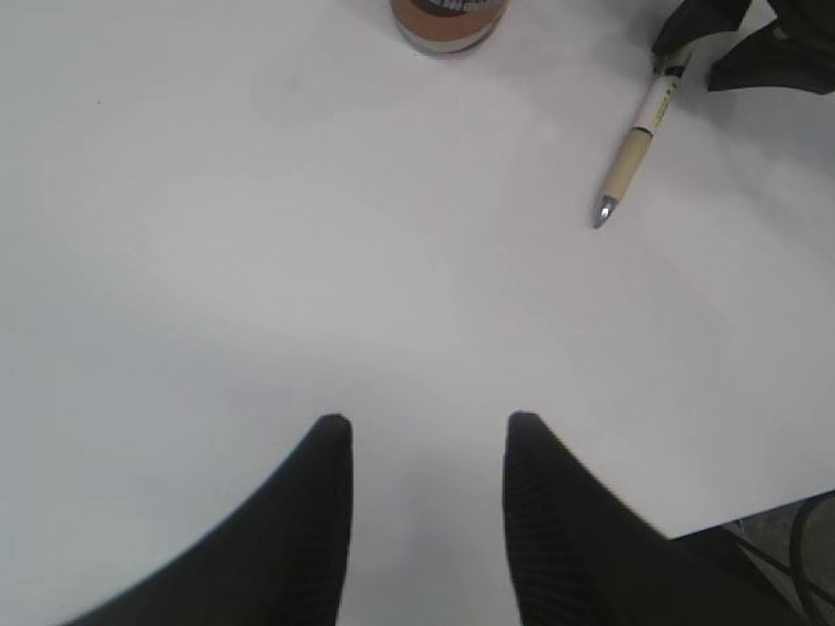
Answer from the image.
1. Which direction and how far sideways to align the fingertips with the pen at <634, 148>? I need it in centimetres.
right: 10.6
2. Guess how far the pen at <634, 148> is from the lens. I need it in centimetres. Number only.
32.7
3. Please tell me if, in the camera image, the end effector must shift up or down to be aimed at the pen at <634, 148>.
up
